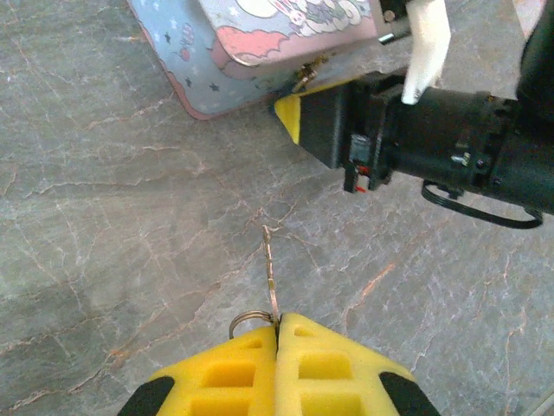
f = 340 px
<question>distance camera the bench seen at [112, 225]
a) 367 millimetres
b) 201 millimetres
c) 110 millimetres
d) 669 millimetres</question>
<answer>b</answer>
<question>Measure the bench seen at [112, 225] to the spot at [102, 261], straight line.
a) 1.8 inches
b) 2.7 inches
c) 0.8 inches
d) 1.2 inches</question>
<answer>c</answer>
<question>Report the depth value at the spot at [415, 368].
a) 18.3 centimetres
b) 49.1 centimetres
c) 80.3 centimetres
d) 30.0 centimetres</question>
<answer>d</answer>
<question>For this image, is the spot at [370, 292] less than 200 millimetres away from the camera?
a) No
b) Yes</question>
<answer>a</answer>
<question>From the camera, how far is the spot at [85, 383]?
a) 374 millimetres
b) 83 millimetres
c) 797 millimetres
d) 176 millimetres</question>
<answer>d</answer>
